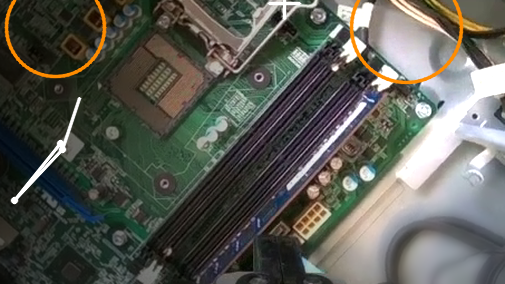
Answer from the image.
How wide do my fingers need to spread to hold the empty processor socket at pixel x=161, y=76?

Approx. 40mm

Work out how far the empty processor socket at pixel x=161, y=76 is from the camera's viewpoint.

Approx. 230mm

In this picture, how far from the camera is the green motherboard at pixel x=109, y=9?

Approx. 229mm

